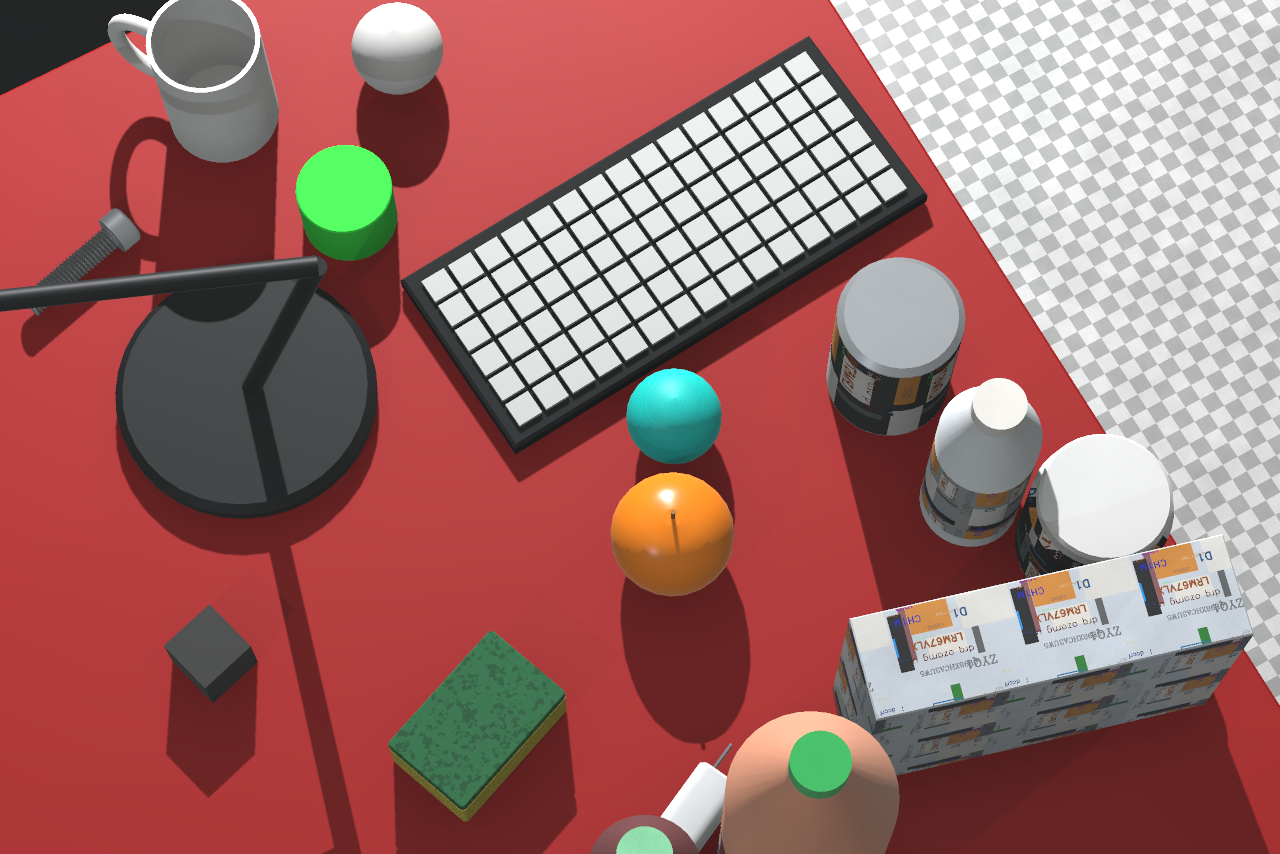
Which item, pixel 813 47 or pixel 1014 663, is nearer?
pixel 1014 663

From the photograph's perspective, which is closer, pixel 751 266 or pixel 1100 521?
pixel 1100 521

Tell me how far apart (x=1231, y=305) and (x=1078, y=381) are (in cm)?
15.5

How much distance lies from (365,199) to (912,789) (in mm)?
481

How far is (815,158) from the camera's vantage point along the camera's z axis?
6.293ft

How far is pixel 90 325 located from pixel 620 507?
353 mm

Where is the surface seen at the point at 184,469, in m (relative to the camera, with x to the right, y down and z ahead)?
(-0.271, 0.025, 1.848)

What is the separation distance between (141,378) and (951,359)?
1.592 feet

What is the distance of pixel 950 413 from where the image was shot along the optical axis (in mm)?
1742

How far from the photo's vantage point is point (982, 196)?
108.85 inches

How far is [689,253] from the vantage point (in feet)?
6.226

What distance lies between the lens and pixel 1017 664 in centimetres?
166.6

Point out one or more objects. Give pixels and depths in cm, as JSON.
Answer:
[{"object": "ball", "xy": [674, 416], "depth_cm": 181.9}, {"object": "bottle", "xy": [809, 790], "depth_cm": 148.8}]

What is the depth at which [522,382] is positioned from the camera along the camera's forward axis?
1870 millimetres

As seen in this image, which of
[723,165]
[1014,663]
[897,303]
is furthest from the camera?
[723,165]

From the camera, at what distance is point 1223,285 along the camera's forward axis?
2737 mm

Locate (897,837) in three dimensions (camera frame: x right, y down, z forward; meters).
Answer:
(0.149, 0.237, 1.793)

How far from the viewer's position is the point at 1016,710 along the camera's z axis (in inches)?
67.47
